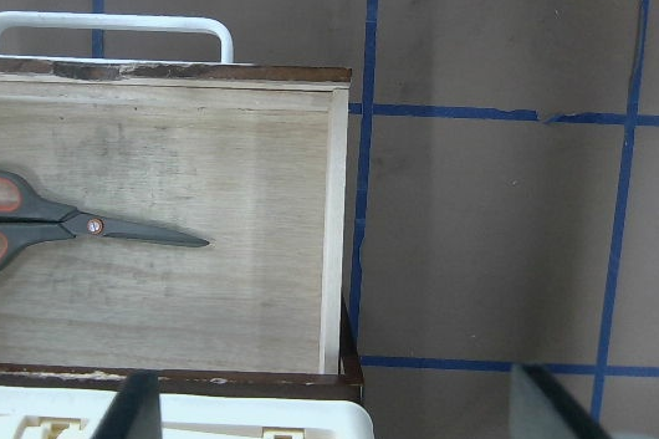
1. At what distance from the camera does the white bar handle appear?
376 millimetres
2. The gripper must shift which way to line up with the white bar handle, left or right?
left
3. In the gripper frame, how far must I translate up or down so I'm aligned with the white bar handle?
134 millimetres up
